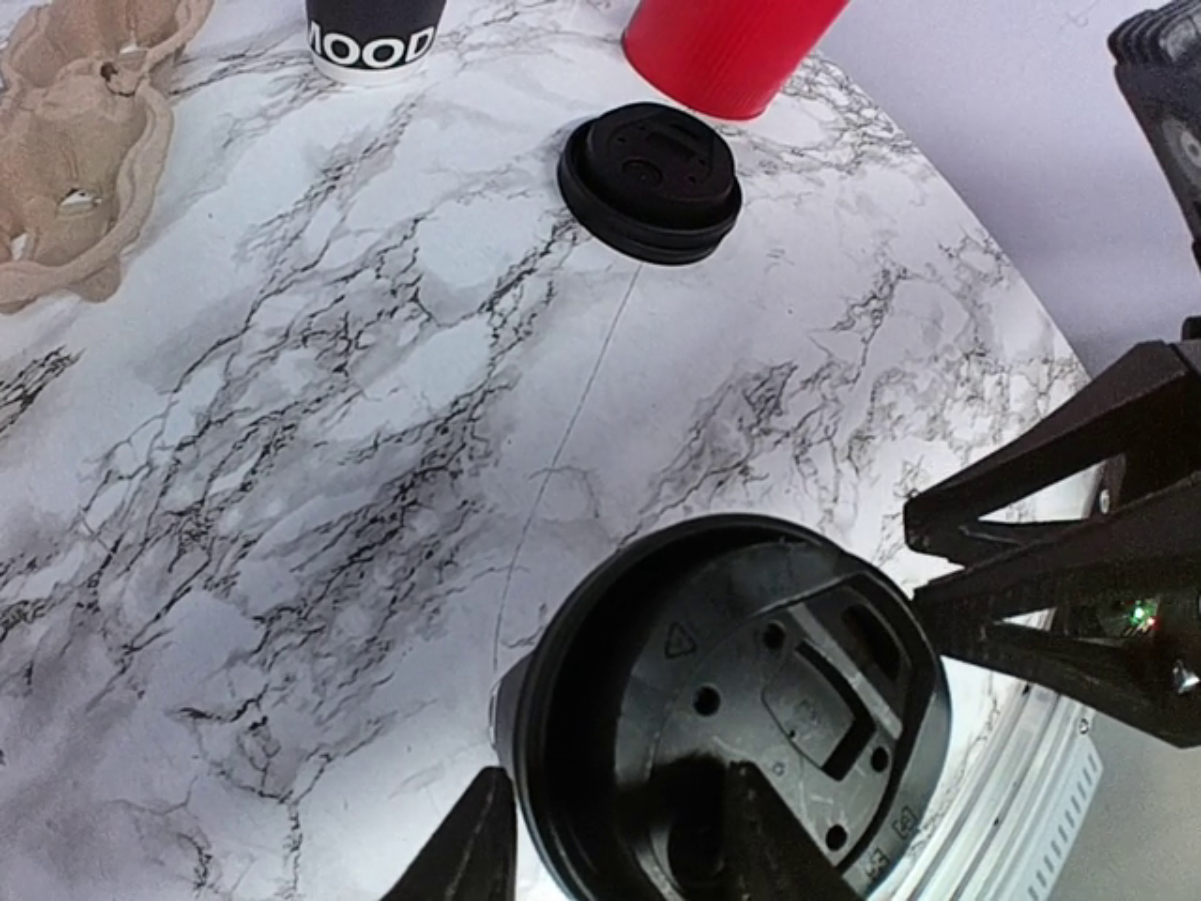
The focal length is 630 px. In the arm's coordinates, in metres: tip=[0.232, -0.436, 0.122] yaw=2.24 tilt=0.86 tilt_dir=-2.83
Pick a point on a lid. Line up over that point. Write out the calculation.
Lid: at (648, 179)
Where the gripper would land: (617, 792)
Offset right in the picture ≈ 0.053 m
Offset up in the picture ≈ 0.226 m
Picture right, in the arm's axes = (cos(yaw), sin(yaw)) = (cos(2.24), sin(2.24)) = (-0.620, 0.784)
Picture up, in the arm's axes = (-sin(yaw), cos(yaw)) = (-0.784, -0.620)
Move = offset right × picture right + offset up × picture up = 0.053 × (-0.620, 0.784) + 0.226 × (-0.784, -0.620) = (-0.210, -0.099) m
Target = tip + move = (0.232, -0.436) + (-0.210, -0.099) = (0.022, -0.535) m
Length of the move = √((-0.210)² + (-0.099)²) = 0.232 m
Lined up before the move (within 0.02 m)? 0.232 ≥ 0.02, so no
